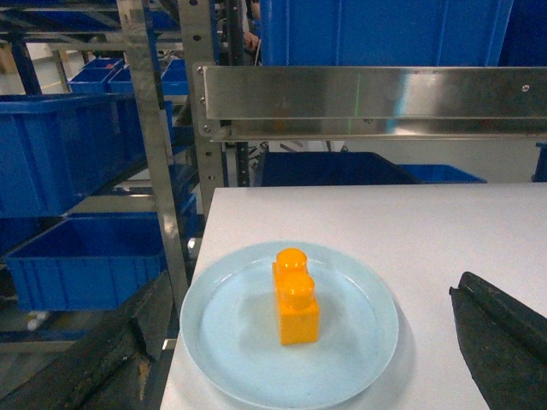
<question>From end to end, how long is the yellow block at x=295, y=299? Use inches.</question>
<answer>3.0</answer>
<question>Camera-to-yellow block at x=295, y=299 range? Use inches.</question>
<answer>10.0</answer>
